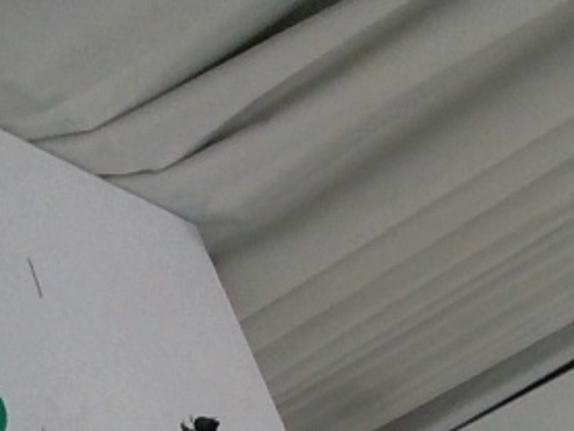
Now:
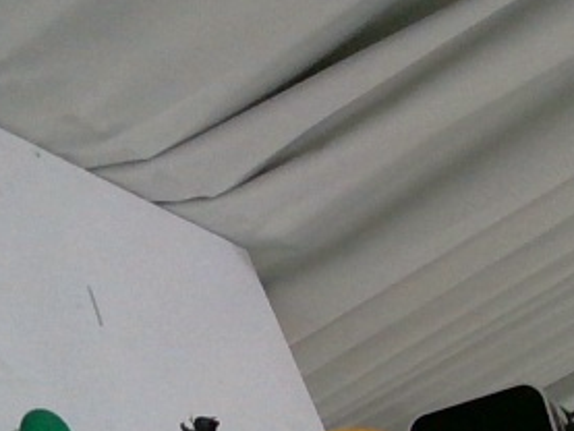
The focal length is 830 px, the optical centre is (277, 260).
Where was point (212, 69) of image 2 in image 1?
[152, 37]
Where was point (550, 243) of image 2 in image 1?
[499, 218]
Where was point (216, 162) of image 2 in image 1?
[160, 134]
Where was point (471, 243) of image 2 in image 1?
[420, 217]
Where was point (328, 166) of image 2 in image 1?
[275, 139]
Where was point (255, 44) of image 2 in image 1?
[196, 12]
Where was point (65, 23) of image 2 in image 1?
out of view
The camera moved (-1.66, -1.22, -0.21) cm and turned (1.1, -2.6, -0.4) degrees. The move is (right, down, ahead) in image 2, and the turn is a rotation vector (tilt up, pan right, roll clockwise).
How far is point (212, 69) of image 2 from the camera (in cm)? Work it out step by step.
Match in image 1: (152, 37)
Lens distortion: small
With the camera's turn undone = (152, 37) rotated by (-1.1, 2.6, 0.4) degrees = (192, 54)
Shift in x = 192 - 212 = -20 px
Pixels from centre = 192 - 277 = -85 px
Depth = (focal length * move right - pixels from centre * move ahead) / shift = (830 * (-1.66) - (-85) * (-0.21)) / (-20) = (-1377.8 - 17.85) / (-20) = -1395.65 / (-20) = 69.8 cm
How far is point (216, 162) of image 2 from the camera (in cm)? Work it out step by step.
Match in image 1: (160, 134)
Lens distortion: small
With the camera's turn undone = (160, 134) rotated by (-1.1, 2.6, 0.4) degrees = (199, 150)
Shift in x = 199 - 216 = -17 px
Pixels from centre = 199 - 277 = -78 px
Depth = (focal length * move right - pixels from centre * move ahead) / shift = (830 * (-1.66) - (-78) * (-0.21)) / (-17) = (-1377.8 - 16.38) / (-17) = -1394.18 / (-17) = 82.0 cm
